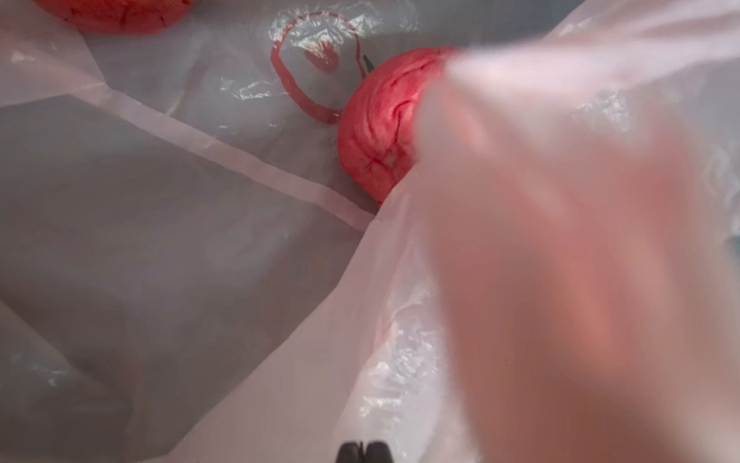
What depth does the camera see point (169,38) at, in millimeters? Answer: 160 mm
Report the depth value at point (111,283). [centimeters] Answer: 13.7 cm
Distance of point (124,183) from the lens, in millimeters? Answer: 144 mm
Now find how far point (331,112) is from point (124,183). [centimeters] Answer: 9.1 cm
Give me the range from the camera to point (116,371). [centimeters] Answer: 13.4 cm
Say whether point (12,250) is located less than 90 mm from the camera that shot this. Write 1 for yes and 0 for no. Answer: 0
